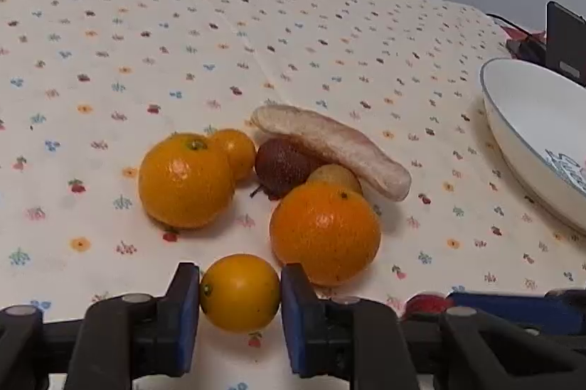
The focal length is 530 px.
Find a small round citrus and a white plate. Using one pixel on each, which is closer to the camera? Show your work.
Small round citrus: at (325, 229), depth ≈ 19.1 cm
White plate: at (546, 123), depth ≈ 37.7 cm
Compare the depths: 19.1 < 37.7
Closer to the camera: small round citrus
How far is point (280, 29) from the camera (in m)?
0.398
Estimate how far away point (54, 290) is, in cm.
17.4
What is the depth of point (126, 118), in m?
0.263
